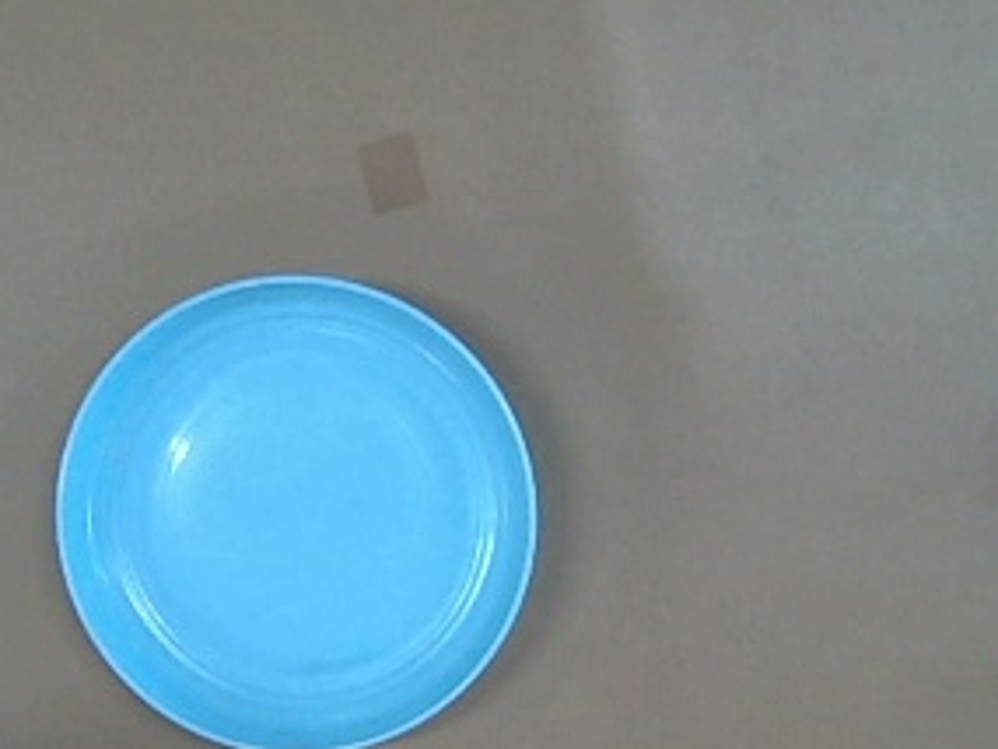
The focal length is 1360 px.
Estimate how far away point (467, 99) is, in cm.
55.9
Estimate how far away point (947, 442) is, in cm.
56.4
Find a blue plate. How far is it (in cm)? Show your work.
Location: (295, 470)
Edge pixels: (57, 516), (534, 516)
Size in pixels = 534 - 57 = 477 px
Physical size ~ 19.6 cm
Distance from the camera = focal length * physical size / size in pixels = 1360 * 19.6 / 477 = 55.9 cm
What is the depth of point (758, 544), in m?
0.571
